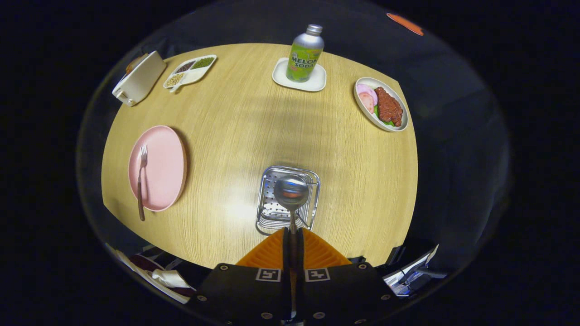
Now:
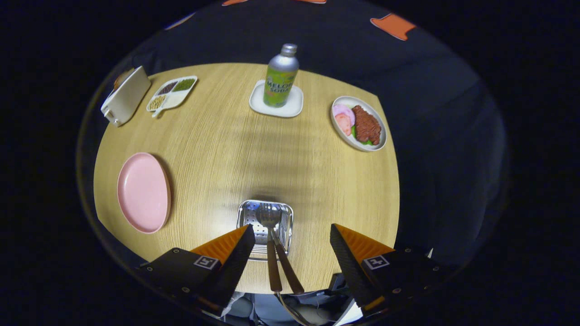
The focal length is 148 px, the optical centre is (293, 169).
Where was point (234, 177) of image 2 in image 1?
[255, 146]
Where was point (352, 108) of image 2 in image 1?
[375, 89]
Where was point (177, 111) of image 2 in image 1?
[196, 85]
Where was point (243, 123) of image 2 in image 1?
[265, 95]
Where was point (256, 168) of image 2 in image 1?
[279, 137]
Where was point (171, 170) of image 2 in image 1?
[189, 141]
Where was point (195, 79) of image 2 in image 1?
[214, 57]
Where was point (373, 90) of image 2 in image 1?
[394, 76]
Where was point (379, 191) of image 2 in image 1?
[399, 173]
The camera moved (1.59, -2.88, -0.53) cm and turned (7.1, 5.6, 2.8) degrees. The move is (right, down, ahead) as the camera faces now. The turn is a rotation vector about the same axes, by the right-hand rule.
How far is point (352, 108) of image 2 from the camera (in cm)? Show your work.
In image 1: (375, 89)
Lens distortion: too large to triangulate
Depth ≈ 38.0 cm
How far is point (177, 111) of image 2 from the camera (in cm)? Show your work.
In image 1: (196, 85)
Lens distortion: too large to triangulate
Depth ≈ 27.6 cm
